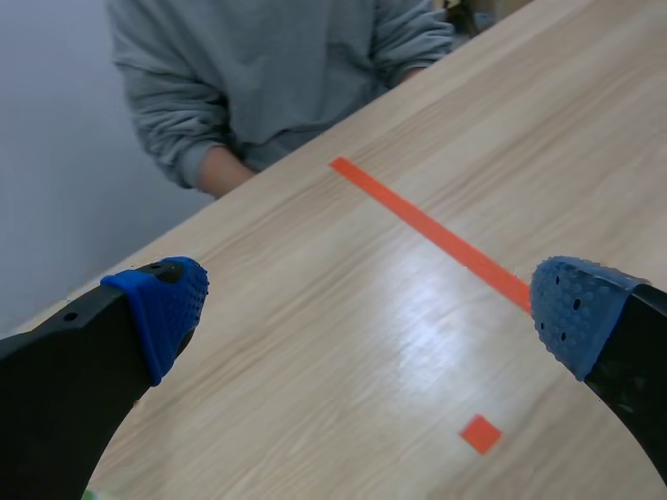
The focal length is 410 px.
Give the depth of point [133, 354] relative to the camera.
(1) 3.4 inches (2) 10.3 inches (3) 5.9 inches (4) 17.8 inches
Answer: 1
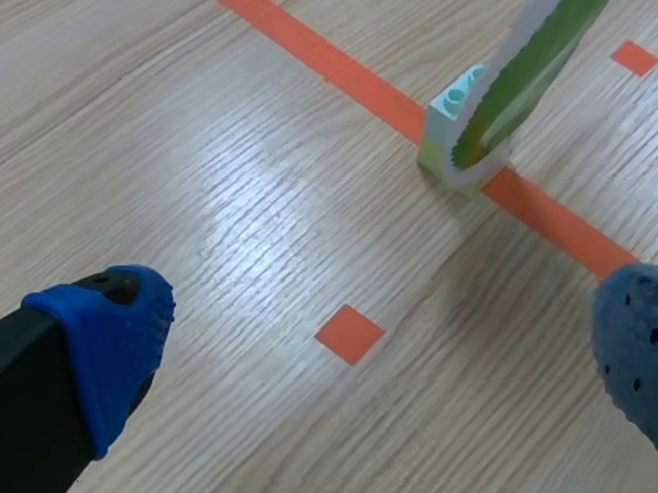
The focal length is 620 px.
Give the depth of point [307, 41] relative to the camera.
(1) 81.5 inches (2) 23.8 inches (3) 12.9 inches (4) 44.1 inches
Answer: 3
